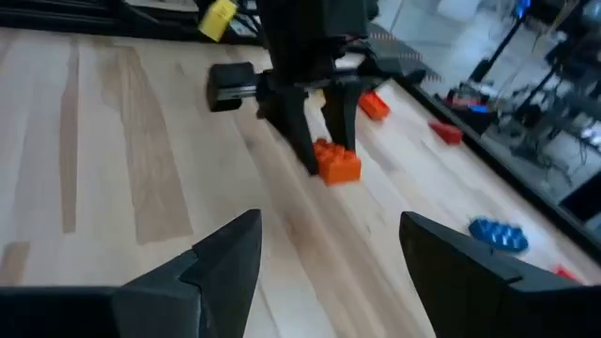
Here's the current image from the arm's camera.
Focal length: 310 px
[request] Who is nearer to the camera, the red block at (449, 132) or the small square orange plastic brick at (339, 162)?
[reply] The small square orange plastic brick, by the look of it.
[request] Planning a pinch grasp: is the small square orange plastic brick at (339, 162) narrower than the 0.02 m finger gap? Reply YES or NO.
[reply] NO
